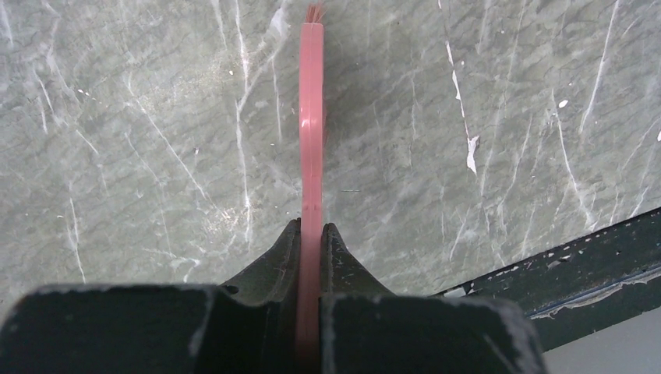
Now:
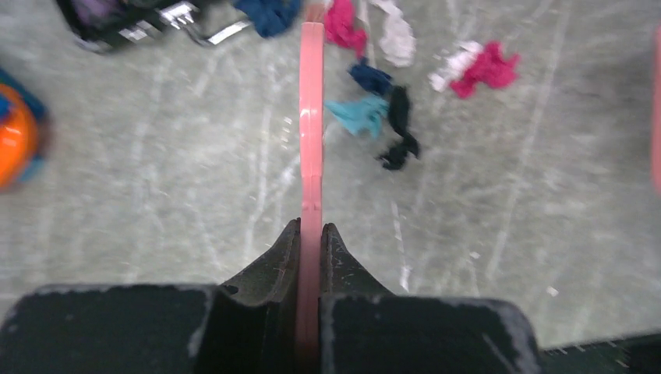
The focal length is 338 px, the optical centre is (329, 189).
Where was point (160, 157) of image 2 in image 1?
[53, 27]
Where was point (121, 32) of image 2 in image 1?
out of view
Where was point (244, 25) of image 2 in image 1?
out of view
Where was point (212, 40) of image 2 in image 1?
out of view
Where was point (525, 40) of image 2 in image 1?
out of view
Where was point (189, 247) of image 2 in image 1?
[151, 172]
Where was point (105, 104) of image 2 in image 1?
out of view
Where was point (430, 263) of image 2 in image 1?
[505, 127]
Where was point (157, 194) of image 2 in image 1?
[71, 96]
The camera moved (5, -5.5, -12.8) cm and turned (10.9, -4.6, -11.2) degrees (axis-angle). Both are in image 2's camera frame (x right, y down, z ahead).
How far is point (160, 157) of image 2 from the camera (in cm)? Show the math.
In image 1: (53, 27)
Lens distortion: small
With the camera's turn undone = (53, 27) rotated by (-10.9, 4.6, 11.2) degrees = (140, 66)
Shift in y = 66 − 157 = -91 px
Pixels from centre = 66 − 189 = -123 px
Depth = (focal length × move down − pixels from centre × move ahead) ÷ shift = (338 × (-5.5) − (-123) × (-12.8)) ÷ (-91) = (-1859 − 1574.4) ÷ (-91) = -3433.4 ÷ (-91) = 37.7 cm
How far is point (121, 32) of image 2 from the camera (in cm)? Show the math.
In image 1: out of view, so can't triangulate
Estimated depth ≈ 31.9 cm
